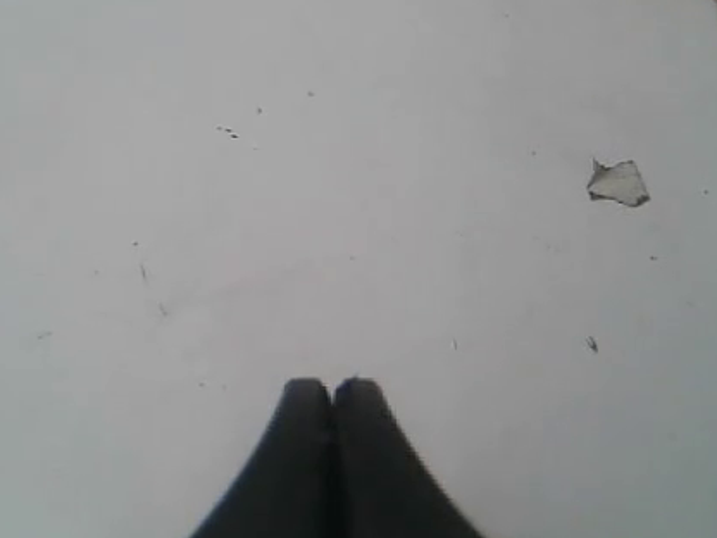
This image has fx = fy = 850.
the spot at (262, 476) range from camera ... 0.090m
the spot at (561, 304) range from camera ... 0.268m
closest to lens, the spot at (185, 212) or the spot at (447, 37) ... the spot at (185, 212)
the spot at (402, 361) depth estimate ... 0.253m
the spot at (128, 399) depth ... 0.241m
